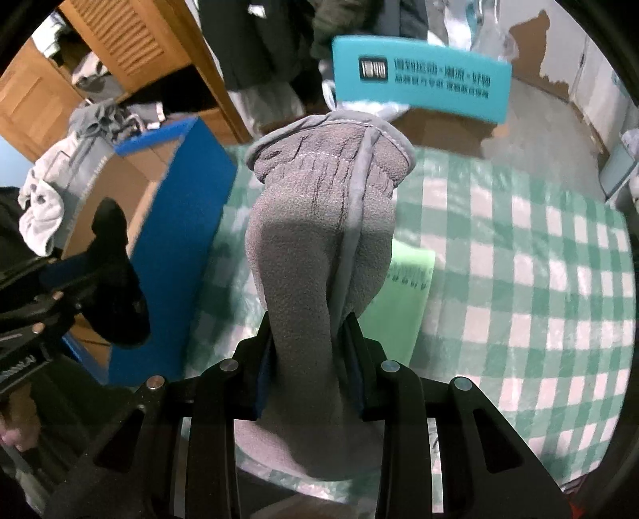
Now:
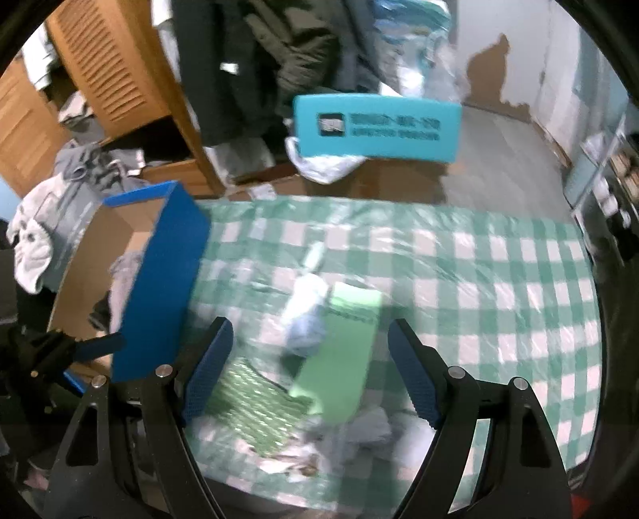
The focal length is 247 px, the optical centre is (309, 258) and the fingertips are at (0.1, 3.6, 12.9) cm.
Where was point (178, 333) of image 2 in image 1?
[195, 290]
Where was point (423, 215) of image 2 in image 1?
[480, 171]
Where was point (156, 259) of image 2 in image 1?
[169, 203]
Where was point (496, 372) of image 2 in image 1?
[542, 360]
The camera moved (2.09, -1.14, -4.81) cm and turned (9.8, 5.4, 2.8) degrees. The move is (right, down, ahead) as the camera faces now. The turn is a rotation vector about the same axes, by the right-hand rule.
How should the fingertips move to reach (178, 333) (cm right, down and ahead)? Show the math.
Match in image 1: (195, 290)
Lens distortion: too large to triangulate
Depth by eye ≈ 29.7 cm
Right of the camera ≈ -18.2 cm
Down from the camera ≈ 10.5 cm
From the fingertips = (right, down, depth) − fingertips = (-18.2, 10.5, 29.7) − (0.1, 3.6, 12.9) = (-18.3, 6.9, 16.8) cm
Between the fingers? no
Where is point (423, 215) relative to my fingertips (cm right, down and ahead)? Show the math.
Match in image 1: (480, 171)
Lens distortion: too large to triangulate
Depth by eye ≈ 31.2 cm
Right of the camera ≈ 15.8 cm
Down from the camera ≈ -5.9 cm
From the fingertips = (right, down, depth) − fingertips = (15.8, -5.9, 31.2) − (0.1, 3.6, 12.9) = (15.7, -9.5, 18.3) cm
Between the fingers? no
